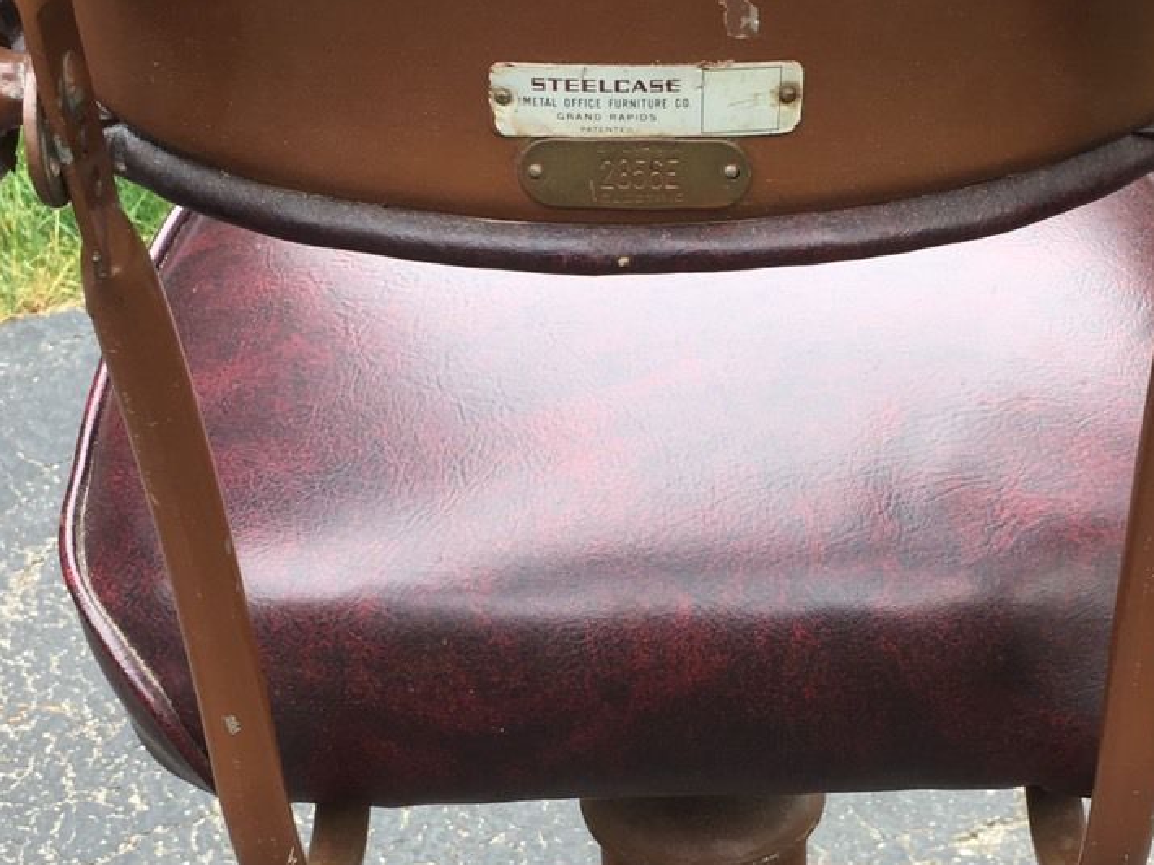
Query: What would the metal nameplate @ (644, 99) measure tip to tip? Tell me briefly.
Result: Approximately 8.0 cm.
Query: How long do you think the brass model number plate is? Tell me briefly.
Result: Best guess, 5.9 cm.
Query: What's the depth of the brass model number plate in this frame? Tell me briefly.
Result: Around 79.3 cm.
